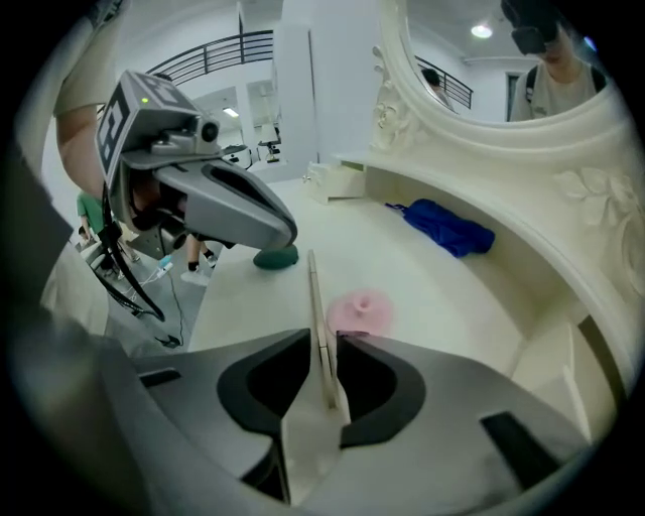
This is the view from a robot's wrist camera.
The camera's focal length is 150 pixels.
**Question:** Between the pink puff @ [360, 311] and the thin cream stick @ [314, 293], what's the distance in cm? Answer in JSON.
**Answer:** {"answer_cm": 4.5}

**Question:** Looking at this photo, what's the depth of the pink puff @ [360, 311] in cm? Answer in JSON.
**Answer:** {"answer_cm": 12.5}

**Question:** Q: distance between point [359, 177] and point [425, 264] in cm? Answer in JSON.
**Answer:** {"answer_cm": 23.8}

